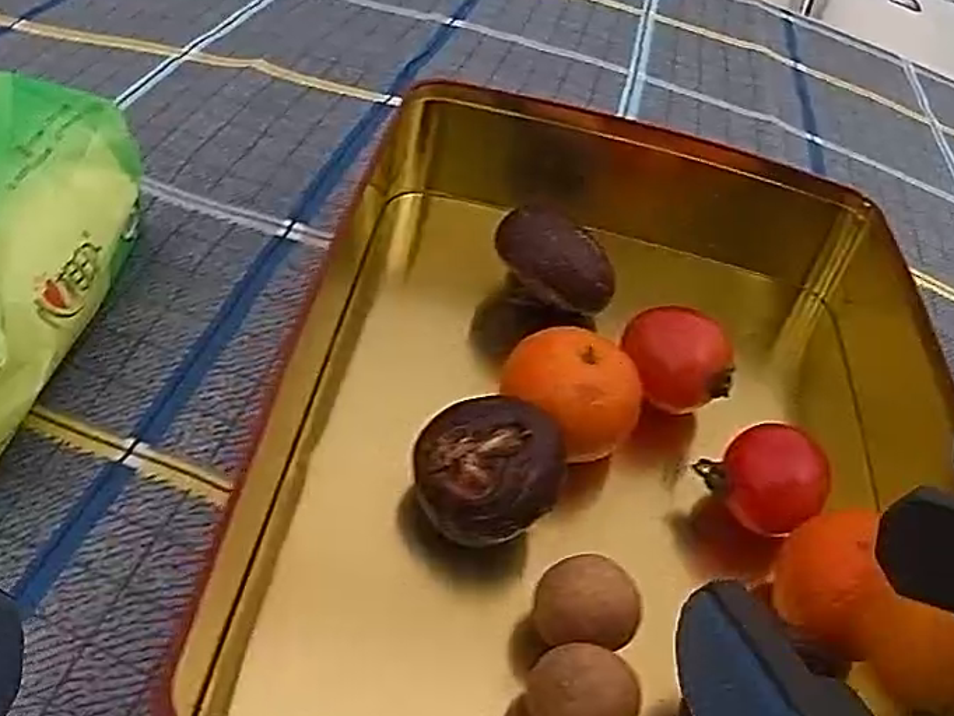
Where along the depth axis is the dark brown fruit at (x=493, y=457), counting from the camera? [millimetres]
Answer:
around 196 mm
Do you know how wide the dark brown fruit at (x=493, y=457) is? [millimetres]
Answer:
around 36 mm
